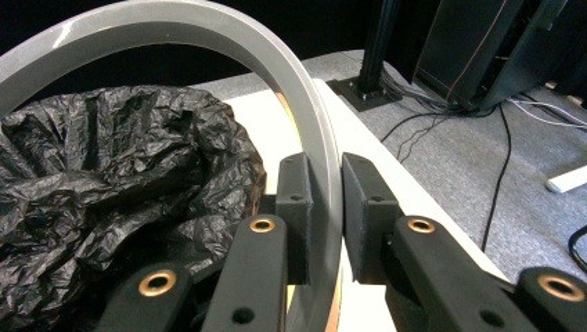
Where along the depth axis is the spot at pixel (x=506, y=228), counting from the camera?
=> 1.18 meters
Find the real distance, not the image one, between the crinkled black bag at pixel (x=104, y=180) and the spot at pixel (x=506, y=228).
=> 1.41 meters
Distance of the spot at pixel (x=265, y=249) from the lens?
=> 0.06 meters
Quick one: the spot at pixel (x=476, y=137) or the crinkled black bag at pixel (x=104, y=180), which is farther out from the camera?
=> The spot at pixel (x=476, y=137)
